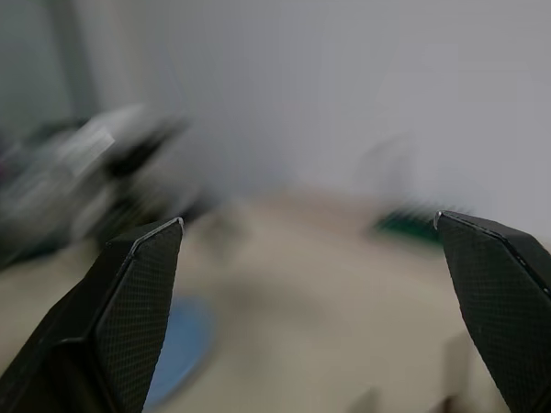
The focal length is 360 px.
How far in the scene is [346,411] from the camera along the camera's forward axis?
31.5 centimetres

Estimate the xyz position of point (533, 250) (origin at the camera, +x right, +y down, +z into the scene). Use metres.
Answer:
(0.051, 0.009, 0.071)

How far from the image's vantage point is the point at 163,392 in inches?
13.44

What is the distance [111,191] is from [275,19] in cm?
75.1

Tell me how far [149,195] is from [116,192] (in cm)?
2.3

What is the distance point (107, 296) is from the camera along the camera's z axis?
0.202 feet

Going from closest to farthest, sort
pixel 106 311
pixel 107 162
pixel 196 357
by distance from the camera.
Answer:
1. pixel 106 311
2. pixel 107 162
3. pixel 196 357

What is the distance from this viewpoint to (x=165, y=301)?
3.40 inches

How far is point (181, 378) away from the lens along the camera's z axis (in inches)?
13.94

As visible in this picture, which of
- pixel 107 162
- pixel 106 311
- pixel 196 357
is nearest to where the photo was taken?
pixel 106 311

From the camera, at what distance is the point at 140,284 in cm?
7.3

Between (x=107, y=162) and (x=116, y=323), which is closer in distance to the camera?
(x=116, y=323)

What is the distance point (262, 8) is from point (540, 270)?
3.139 ft

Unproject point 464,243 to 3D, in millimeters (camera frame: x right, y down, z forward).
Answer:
(46, 9, 88)

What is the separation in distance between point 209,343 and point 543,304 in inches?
15.10

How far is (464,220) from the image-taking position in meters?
0.089

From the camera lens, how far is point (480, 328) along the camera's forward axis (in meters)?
0.081

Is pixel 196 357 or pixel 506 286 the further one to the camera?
pixel 196 357

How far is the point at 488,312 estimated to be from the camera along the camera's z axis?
78mm

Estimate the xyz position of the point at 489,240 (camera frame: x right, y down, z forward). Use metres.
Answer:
(0.046, 0.007, 0.077)

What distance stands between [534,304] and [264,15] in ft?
3.129
